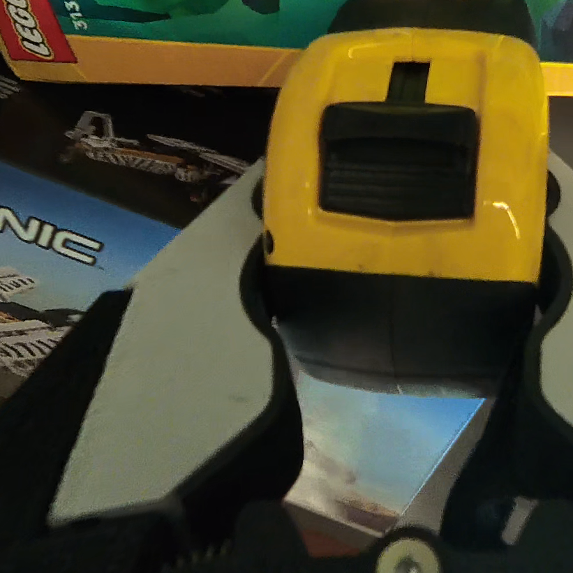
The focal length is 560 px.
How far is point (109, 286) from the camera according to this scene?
20.3 cm

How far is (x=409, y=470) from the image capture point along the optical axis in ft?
0.719

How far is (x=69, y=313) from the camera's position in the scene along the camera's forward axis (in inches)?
8.72

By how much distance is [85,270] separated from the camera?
0.658 ft

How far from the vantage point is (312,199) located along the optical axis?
0.092m

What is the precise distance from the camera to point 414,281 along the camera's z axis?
0.289ft

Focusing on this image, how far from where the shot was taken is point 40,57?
0.626ft

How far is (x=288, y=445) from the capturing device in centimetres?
8.0

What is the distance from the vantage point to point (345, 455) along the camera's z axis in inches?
8.95
